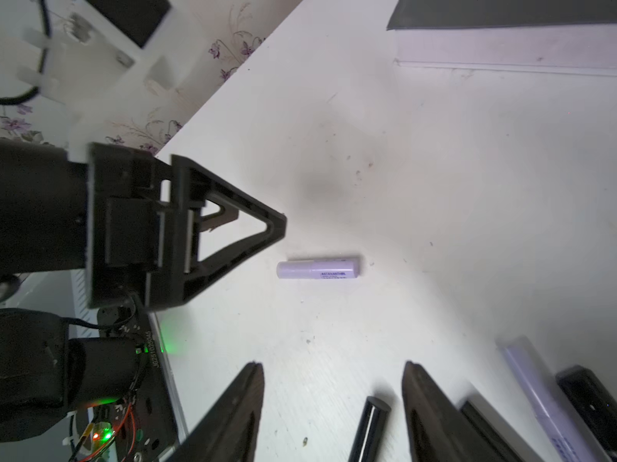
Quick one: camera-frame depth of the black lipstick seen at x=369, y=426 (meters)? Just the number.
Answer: 0.188
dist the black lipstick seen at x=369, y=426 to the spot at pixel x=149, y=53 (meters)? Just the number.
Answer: 0.521
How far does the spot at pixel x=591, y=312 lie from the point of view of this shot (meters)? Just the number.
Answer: 0.161
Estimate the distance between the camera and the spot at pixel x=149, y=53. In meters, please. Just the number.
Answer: 0.406
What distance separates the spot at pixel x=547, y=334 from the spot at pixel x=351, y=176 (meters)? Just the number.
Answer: 0.201
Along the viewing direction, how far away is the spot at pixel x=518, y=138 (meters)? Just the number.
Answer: 0.212
